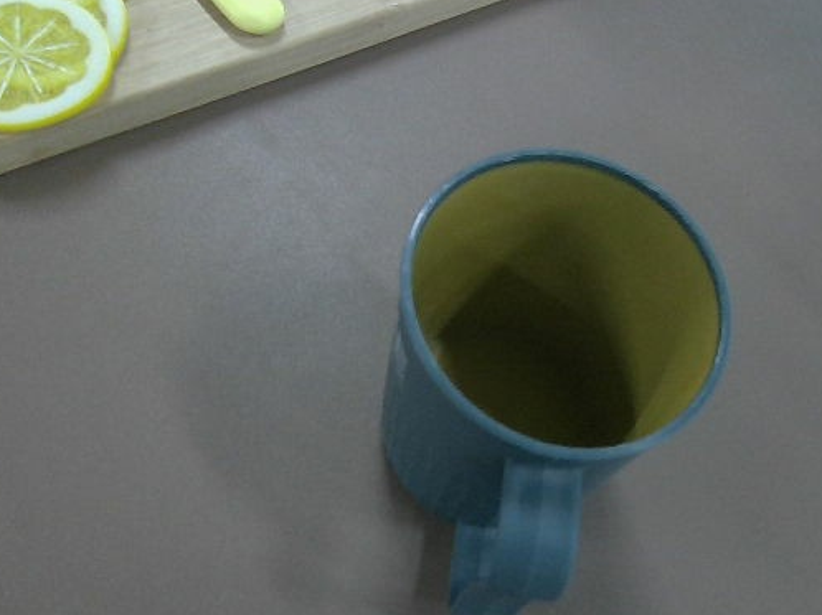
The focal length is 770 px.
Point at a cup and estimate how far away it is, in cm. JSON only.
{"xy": [560, 343], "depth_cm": 27.2}
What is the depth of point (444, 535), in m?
0.25
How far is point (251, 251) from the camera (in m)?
0.28
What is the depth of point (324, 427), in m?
0.25
